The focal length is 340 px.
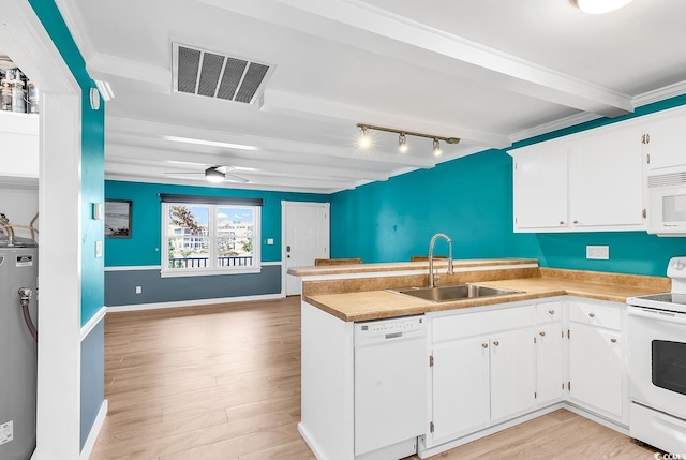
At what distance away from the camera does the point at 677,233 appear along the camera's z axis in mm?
2260

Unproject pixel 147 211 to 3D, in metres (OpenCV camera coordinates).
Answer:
(-3.58, -0.33, 6.18)

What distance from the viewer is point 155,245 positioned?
247 inches

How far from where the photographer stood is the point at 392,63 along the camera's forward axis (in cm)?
226

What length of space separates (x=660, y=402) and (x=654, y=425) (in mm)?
154

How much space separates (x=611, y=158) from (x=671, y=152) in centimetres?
36

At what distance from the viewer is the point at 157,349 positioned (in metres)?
3.99

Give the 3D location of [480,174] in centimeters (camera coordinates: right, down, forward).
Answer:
(169, -68, 414)

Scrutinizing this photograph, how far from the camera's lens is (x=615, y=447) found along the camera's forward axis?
211 centimetres

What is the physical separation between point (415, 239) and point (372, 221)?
1291mm

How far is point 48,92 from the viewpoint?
1.69 metres

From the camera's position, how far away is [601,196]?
8.77 feet

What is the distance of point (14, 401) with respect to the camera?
1892mm

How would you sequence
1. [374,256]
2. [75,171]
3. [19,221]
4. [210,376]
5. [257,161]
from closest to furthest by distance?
[75,171] < [19,221] < [210,376] < [257,161] < [374,256]

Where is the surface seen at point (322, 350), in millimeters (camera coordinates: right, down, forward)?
(-128, 734, 2062)

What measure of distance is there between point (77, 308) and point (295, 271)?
1204 mm

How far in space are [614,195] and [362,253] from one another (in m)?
4.50

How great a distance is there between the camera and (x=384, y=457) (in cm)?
195

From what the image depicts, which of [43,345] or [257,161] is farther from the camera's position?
[257,161]

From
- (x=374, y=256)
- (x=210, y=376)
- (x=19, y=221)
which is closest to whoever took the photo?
(x=19, y=221)

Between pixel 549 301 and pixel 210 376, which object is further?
pixel 210 376

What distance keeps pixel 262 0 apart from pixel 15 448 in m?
2.72
